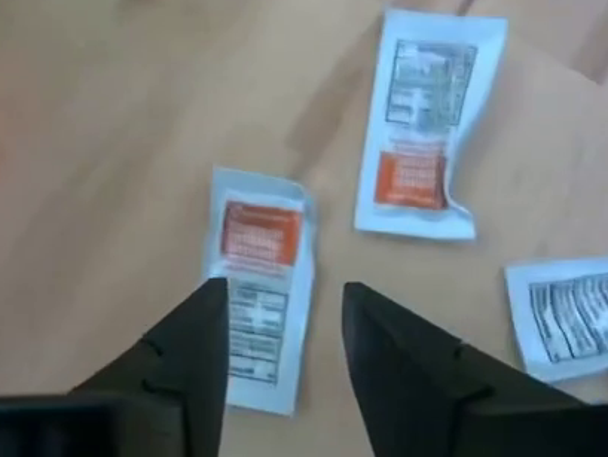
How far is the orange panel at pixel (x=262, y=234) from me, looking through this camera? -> approximately 135 mm
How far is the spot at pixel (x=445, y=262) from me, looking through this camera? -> approximately 140 mm
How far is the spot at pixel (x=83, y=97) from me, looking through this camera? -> approximately 132 mm
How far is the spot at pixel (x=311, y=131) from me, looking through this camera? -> approximately 138 mm
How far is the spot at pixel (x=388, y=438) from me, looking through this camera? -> approximately 85 mm
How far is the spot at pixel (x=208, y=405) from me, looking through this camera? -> approximately 76 mm
